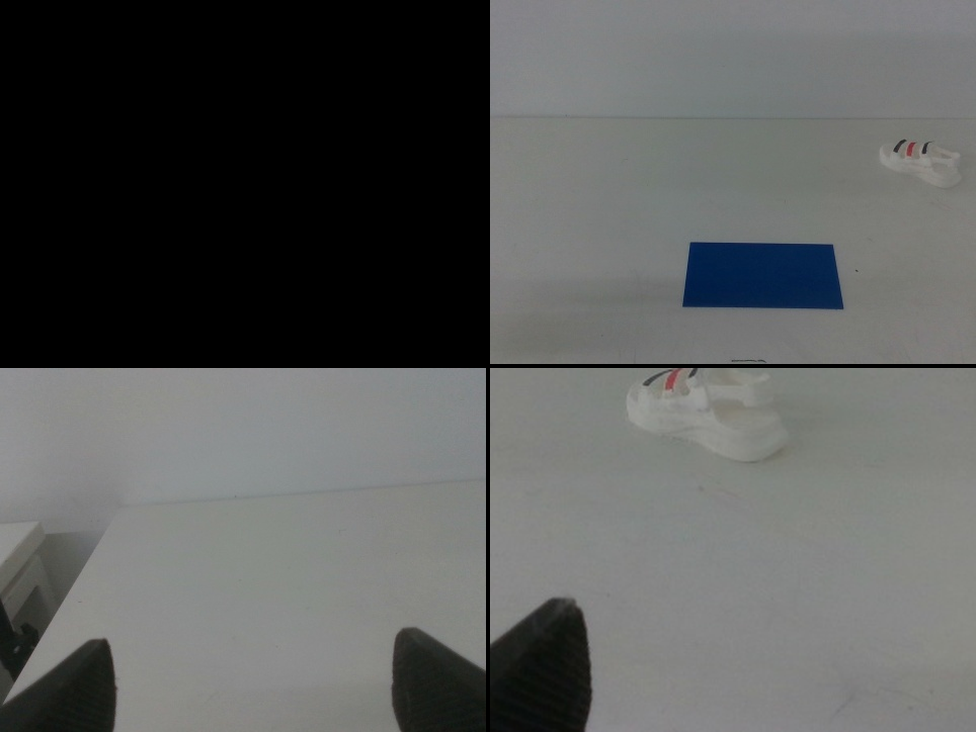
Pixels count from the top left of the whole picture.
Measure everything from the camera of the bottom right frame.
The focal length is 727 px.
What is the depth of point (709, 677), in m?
0.316
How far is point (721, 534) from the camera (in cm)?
41.2
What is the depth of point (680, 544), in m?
0.403
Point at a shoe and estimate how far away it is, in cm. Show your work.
Pixel: (704, 415)
Edges: (632, 387), (785, 426)
Apparent span = √((785 − 632)² + (426 − 387)²) = 158 px
Real span ≈ 11.4 cm
Depth = focal length × real span / apparent span = 727 × 11.4 / 158 = 52.5 cm
